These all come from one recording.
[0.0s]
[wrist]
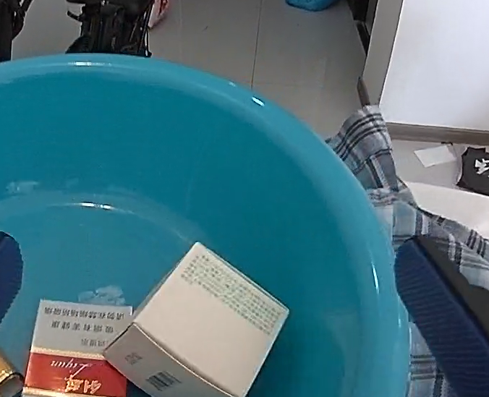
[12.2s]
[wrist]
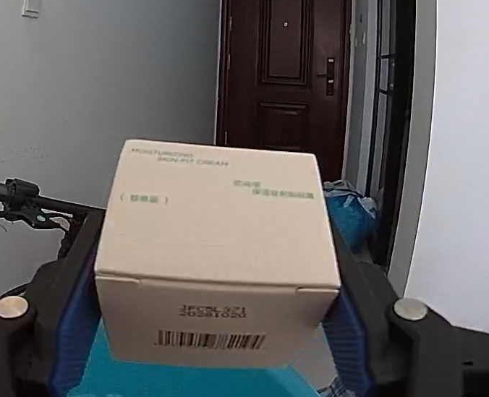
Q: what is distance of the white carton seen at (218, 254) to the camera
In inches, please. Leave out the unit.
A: 3.5
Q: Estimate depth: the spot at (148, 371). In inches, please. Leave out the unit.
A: 17.1
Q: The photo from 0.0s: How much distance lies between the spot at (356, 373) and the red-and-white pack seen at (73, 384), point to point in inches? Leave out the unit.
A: 5.5
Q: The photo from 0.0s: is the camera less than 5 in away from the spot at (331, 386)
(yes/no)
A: No.
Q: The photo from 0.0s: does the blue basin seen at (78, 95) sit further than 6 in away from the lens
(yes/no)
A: Yes.
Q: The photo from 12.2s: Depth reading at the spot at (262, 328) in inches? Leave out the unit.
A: 3.9
